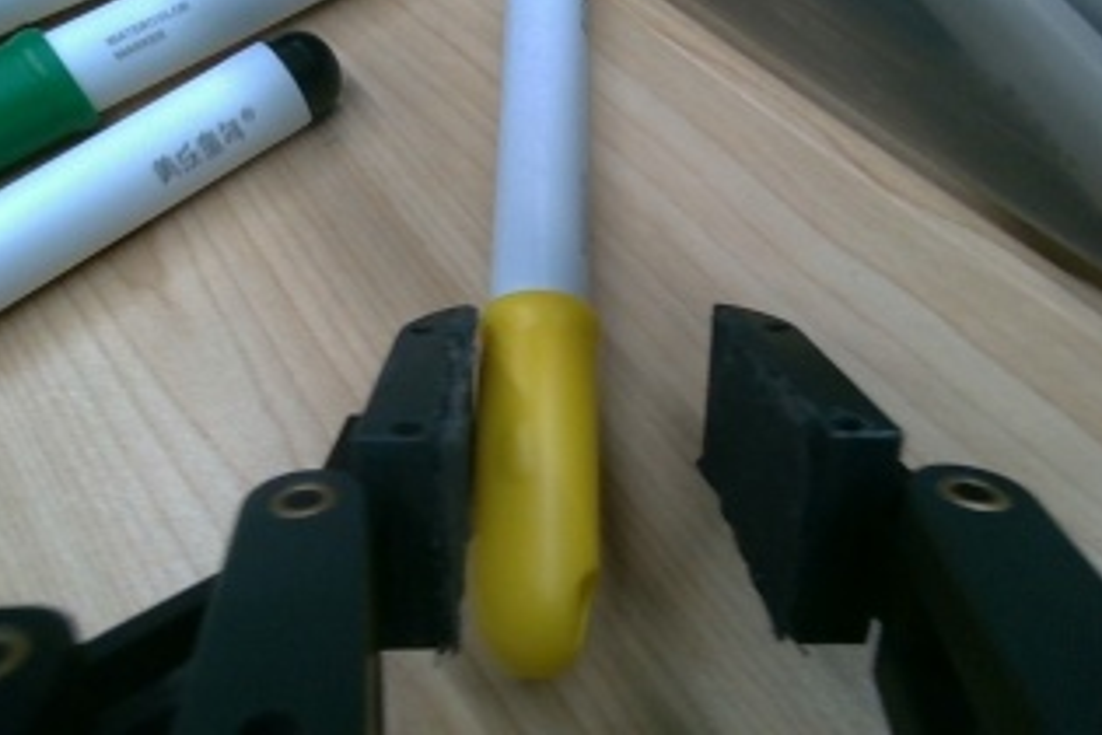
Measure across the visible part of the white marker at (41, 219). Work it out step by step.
Real size ≈ 1.4 cm
Edges: (19, 184), (71, 266)
Size in pixels = √((71 - 19)² + (266 - 184)²) = 97 px
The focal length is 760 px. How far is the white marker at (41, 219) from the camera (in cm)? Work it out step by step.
Distance = focal length · real size / size in pixels = 760 · 1.4 / 97 = 11.0 cm
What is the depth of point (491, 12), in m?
0.150
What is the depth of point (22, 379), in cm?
11.6
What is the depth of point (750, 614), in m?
0.101
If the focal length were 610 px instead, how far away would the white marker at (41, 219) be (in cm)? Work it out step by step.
Distance = focal length · real size / size in pixels = 610 · 1.4 / 97 = 8.8 cm
